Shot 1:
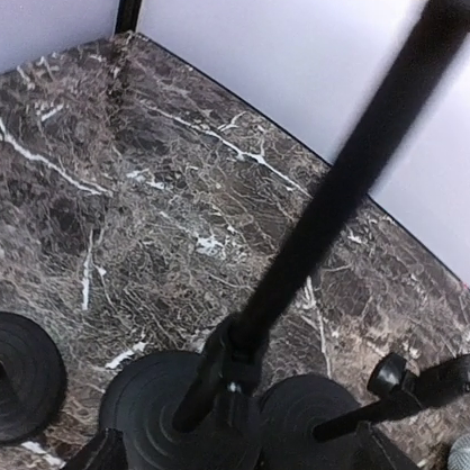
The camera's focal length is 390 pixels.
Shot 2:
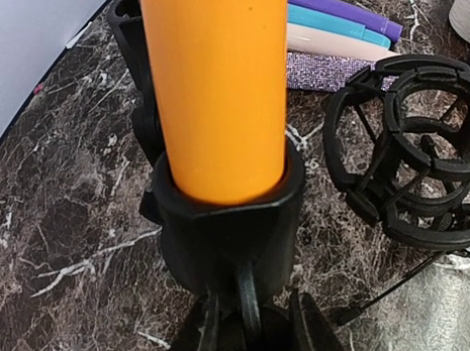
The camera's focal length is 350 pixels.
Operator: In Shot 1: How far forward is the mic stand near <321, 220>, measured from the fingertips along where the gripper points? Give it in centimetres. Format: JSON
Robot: {"estimate_cm": 1.9}
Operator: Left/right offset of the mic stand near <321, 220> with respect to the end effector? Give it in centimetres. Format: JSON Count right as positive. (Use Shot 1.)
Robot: {"right_cm": 1.9}
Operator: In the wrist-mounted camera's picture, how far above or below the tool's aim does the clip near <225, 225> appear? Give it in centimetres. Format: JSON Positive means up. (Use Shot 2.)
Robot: {"up_cm": 3.4}
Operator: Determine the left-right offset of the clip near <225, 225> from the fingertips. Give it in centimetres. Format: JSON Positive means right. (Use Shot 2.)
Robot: {"right_cm": -0.7}
